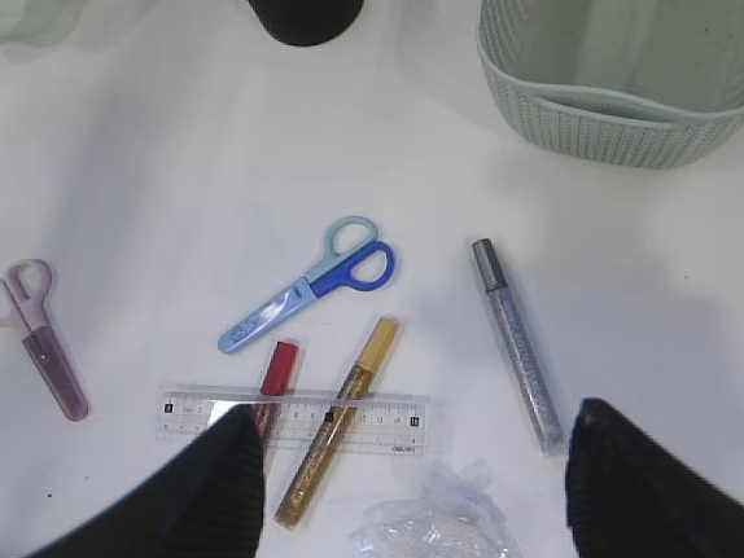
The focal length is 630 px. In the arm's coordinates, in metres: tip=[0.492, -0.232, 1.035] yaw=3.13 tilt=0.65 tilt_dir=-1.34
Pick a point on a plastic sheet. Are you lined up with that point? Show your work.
Plastic sheet: pixel (441, 545)
Spot straight below the gripper: (481, 415)
Gap right in the picture ≈ -0.024 m
Gap up in the picture ≈ -0.069 m
Picture right, in the arm's axes = (cos(yaw), sin(yaw)) = (cos(3.13), sin(3.13)) = (-1.000, 0.012)
Picture up, in the arm's axes = (-sin(yaw), cos(yaw)) = (-0.012, -1.000)
Move = gap right × picture right + gap up × picture up = -0.024 × (-1.000, 0.012) + (-0.069) × (-0.012, -1.000) = (0.025, 0.069) m
Goal = tip + move = (0.492, -0.232) + (0.025, 0.069) = (0.517, -0.163) m
Length of the move = √(0.025² + 0.069²) = 0.073 m
Lined up (within 0.02 m)? 0.073 ≥ 0.02, so no
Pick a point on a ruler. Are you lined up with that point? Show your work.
Ruler: pixel (292, 417)
Spot straight below the gripper: (481, 415)
Gap right in the picture ≈ -0.110 m
Gap up in the picture ≈ 0.000 m
Picture right, in the arm's axes = (cos(yaw), sin(yaw)) = (cos(3.13), sin(3.13)) = (-1.000, 0.012)
Picture up, in the arm's axes = (-sin(yaw), cos(yaw)) = (-0.012, -1.000)
Move = gap right × picture right + gap up × picture up = -0.110 × (-1.000, 0.012) + 0.000 × (-0.012, -1.000) = (0.110, -0.001) m
Goal = tip + move = (0.492, -0.232) + (0.110, -0.001) = (0.602, -0.233) m
Length of the move = √(0.110² + (-0.001)²) = 0.110 m
Lined up (within 0.02 m)? 0.110 ≥ 0.02, so no
